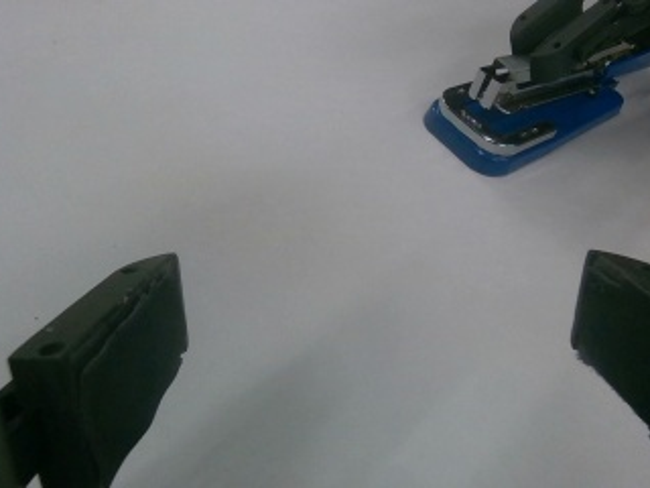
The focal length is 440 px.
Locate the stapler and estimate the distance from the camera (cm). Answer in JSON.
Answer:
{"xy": [523, 112], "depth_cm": 22.8}

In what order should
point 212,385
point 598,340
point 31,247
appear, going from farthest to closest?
point 31,247
point 212,385
point 598,340

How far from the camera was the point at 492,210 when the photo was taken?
0.677 feet

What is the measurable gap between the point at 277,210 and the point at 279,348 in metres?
0.063

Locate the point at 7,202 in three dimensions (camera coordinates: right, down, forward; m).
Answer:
(-0.124, -0.016, 0.172)

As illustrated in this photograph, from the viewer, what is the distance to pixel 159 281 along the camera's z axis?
81mm

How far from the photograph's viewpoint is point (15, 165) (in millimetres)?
185

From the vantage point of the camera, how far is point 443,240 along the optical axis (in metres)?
0.190

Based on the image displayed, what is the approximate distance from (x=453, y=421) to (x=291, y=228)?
0.095 metres

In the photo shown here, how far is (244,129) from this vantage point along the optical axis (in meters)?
0.218

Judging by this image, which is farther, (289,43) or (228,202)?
(289,43)

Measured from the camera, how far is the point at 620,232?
208 mm

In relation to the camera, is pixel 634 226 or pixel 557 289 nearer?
pixel 557 289

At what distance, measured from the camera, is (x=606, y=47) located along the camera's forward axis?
256 millimetres

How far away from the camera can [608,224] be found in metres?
0.211

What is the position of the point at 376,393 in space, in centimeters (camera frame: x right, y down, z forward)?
(1.7, 4.9, 14.4)

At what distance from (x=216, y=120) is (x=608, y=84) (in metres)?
0.231

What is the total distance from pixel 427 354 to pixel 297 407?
50 millimetres
